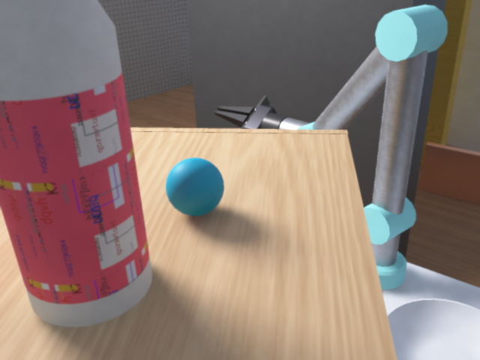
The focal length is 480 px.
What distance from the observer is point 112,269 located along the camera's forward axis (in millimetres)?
233

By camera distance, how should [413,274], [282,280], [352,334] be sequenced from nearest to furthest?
[352,334]
[282,280]
[413,274]

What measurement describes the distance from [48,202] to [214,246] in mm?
118

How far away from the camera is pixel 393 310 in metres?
0.640

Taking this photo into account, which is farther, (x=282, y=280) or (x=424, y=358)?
(x=424, y=358)

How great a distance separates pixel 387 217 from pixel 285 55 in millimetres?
883

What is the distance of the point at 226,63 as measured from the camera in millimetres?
1592

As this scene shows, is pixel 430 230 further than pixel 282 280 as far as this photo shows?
Yes

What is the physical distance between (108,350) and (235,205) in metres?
0.144

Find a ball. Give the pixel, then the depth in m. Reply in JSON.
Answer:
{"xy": [194, 187], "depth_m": 0.305}

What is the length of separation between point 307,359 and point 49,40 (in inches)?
6.79

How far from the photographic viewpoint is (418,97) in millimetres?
609

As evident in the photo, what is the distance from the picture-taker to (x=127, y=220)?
23.2 centimetres

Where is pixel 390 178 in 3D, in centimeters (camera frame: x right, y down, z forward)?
(20.9, -0.2, 66.0)

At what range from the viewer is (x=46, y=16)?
0.588ft

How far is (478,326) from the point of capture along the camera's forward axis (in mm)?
630

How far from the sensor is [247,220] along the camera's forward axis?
0.322 meters

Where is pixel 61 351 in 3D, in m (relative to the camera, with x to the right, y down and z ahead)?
(-0.084, 0.081, 0.225)
